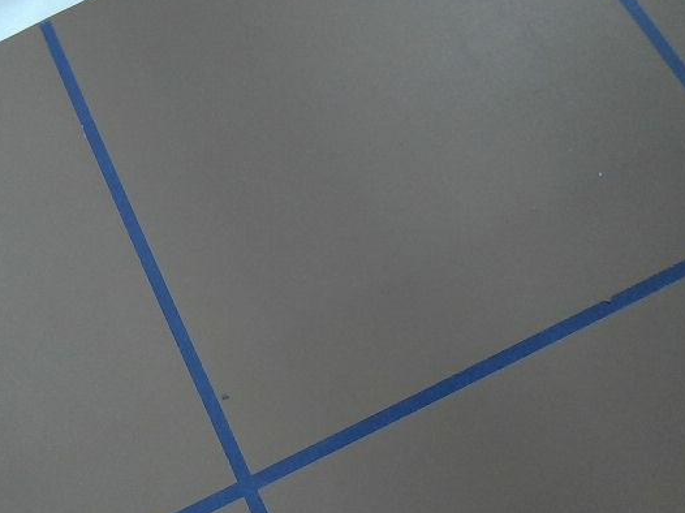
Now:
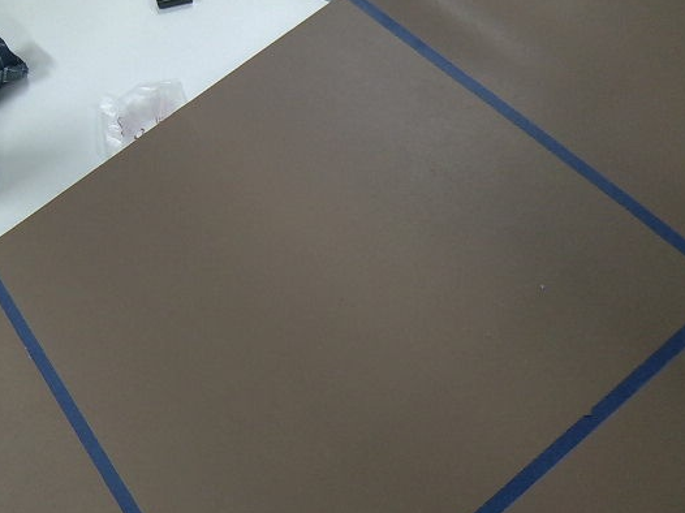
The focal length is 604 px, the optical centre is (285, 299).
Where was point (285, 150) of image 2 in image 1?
out of view
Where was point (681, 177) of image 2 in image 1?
out of view
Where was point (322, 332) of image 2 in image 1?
[375, 172]
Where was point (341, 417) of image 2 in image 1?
[375, 255]
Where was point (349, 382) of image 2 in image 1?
[390, 224]
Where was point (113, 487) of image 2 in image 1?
[150, 273]
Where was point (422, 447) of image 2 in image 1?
[445, 297]
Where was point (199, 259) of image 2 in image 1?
[268, 74]
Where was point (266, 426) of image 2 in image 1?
[302, 248]
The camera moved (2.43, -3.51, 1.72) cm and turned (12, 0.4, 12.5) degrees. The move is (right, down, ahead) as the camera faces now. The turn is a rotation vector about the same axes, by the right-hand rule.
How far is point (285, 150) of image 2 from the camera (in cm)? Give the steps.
Same point in image 1: out of view, so can't triangulate
Estimated depth ≈ 50.0 cm
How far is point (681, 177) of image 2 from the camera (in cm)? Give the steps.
Same point in image 1: out of view, so can't triangulate
Estimated depth ≈ 43.7 cm
